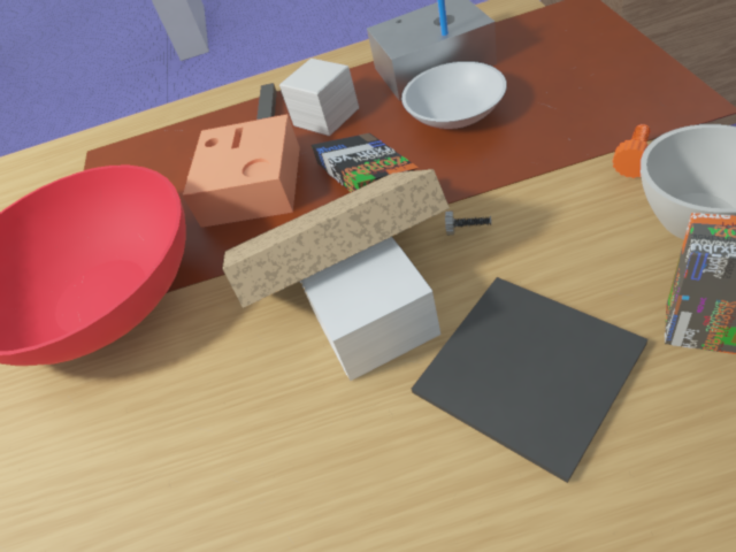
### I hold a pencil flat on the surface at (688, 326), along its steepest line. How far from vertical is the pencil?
0 deg

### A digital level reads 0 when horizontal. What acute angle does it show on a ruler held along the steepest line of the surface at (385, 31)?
0 deg

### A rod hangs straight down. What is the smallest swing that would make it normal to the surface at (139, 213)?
47 deg

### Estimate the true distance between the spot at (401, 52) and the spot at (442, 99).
6.0 centimetres

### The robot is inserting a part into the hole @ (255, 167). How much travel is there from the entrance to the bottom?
0.4 centimetres

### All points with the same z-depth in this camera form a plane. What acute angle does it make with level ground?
43 deg

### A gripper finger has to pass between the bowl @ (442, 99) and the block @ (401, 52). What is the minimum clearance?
0.5 centimetres

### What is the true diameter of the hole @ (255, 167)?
2.5 centimetres

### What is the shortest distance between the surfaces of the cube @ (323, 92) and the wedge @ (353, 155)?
2.8 centimetres

